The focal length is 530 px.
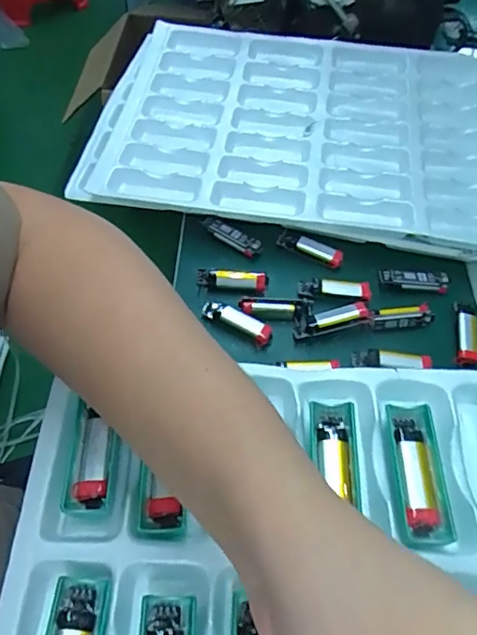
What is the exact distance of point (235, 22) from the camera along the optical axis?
69.8 centimetres

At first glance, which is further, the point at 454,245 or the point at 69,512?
the point at 454,245

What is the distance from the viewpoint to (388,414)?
1.134 ft

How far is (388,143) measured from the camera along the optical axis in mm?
593

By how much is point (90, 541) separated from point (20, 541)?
38mm

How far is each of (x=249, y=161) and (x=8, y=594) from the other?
0.448 metres

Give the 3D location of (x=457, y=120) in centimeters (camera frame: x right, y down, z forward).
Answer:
(25.9, -23.3, 61.4)

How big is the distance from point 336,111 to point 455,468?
455mm

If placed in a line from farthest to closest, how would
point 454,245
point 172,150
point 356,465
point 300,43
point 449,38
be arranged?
point 449,38 > point 300,43 > point 172,150 > point 454,245 > point 356,465

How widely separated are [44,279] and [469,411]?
0.939 ft

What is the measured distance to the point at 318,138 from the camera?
60.2 centimetres

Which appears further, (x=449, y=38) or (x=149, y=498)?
(x=449, y=38)

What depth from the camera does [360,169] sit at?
1.877ft

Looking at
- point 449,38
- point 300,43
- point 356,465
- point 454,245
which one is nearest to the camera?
point 356,465

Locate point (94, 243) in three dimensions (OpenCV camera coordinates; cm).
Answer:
(-7.9, -4.1, 28.7)

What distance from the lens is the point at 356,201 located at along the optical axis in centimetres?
54.6

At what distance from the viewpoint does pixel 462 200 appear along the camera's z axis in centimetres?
54.7

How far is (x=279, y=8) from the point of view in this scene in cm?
69.8

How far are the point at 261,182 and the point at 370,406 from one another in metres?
0.297

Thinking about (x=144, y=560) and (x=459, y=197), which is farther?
(x=459, y=197)

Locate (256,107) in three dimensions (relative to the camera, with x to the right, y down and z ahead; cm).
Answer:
(2.2, -25.7, 63.0)

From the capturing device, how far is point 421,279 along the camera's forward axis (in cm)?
52.1

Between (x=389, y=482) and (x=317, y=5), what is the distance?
26.18 inches
